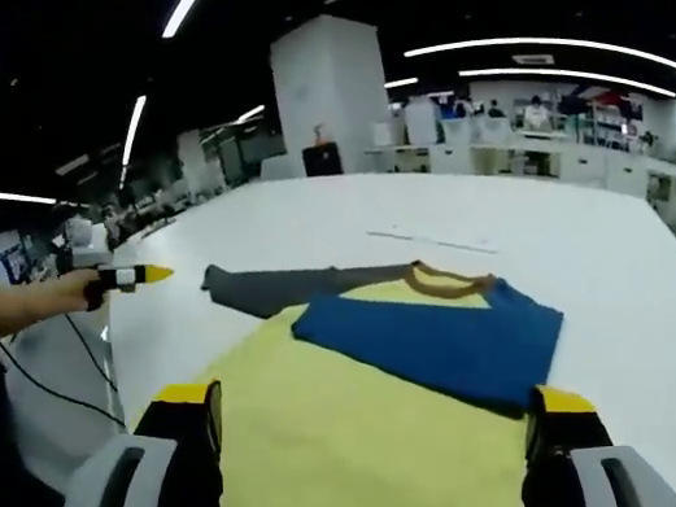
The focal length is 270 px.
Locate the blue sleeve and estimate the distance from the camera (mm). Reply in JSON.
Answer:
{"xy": [437, 340], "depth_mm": 265}

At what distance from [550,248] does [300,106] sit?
10.596 ft

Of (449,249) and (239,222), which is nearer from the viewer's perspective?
(449,249)

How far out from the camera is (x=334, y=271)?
465mm

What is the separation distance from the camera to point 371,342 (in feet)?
0.939

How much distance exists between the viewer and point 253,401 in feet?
0.808

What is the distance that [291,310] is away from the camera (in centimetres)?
36.9

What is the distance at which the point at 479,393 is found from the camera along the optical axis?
0.191 meters

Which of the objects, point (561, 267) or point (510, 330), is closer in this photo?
point (510, 330)

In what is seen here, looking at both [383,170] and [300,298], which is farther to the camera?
[383,170]

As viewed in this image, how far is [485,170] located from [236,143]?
17.177 ft

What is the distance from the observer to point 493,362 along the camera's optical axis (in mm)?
215

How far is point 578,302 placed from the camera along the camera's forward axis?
24.8 cm

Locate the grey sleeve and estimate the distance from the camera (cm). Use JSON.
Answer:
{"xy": [282, 287], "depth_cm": 45.3}

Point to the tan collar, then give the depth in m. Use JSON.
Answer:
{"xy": [450, 280], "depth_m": 0.359}

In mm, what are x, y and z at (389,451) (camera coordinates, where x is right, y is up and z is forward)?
(37, -156, 172)

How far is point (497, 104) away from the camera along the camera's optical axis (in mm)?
5039

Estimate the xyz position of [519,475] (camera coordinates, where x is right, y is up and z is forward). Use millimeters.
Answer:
(126, -162, 116)

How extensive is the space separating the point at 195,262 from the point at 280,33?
349.0 cm

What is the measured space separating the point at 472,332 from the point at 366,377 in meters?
0.123
